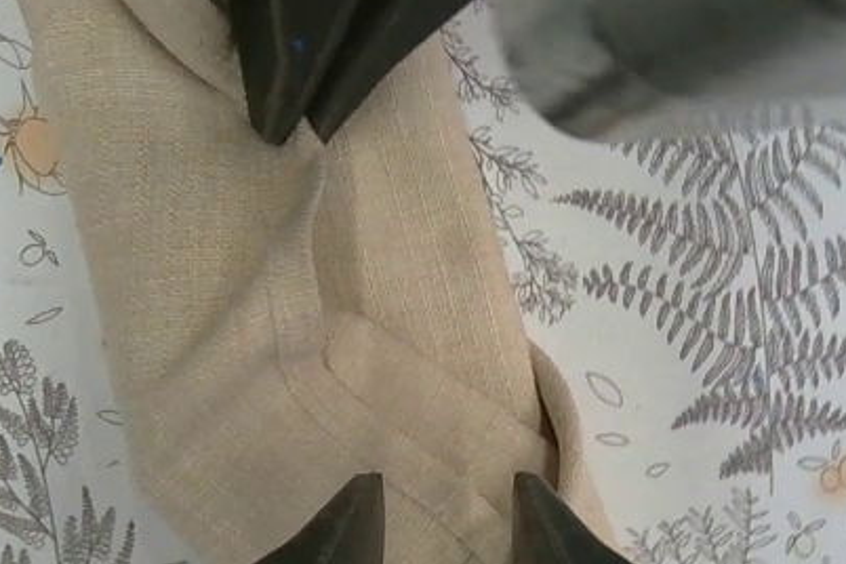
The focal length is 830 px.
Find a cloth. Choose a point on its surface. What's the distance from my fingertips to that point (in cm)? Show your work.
Where the fingertips would meet: pixel (445, 494), depth ~ 14.9 cm
Cloth: pixel (310, 310), depth ~ 18.3 cm
Forward = object depth - fingertip depth = 18.3 - 14.9 = 3.4 cm
Right of the fingertips ~ -3.0 cm
Down from the fingertips ~ -3.6 cm
Distance = sqrt(forward**2 + right**2 + down**2) = sqrt(3.4**2 + (-3.0)**2 + (-3.6)**2) = 5.8 cm
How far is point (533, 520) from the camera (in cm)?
12.0
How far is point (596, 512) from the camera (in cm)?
21.2
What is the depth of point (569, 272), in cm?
21.4
